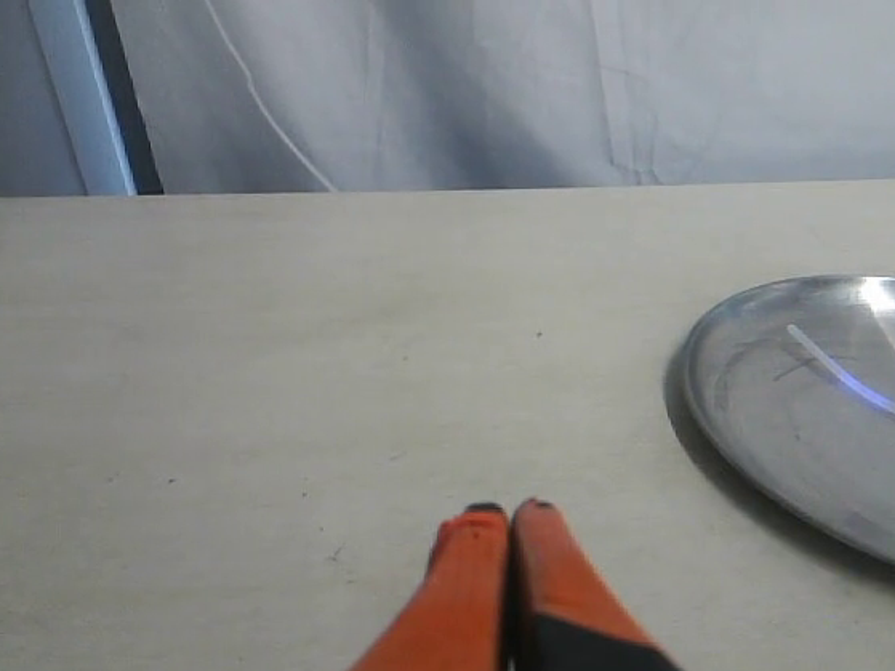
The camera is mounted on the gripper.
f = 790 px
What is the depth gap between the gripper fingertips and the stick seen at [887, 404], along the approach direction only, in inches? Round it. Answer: 11 in.
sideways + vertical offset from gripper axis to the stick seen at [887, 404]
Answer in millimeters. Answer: Right: 202 mm, then down: 102 mm.
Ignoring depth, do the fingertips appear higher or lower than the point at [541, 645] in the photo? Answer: Higher.
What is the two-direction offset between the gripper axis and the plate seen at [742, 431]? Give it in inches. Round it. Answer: Right: 5 in, then down: 4 in.
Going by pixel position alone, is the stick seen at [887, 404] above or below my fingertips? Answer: Above.
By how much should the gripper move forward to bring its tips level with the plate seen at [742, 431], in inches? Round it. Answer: 10 in.
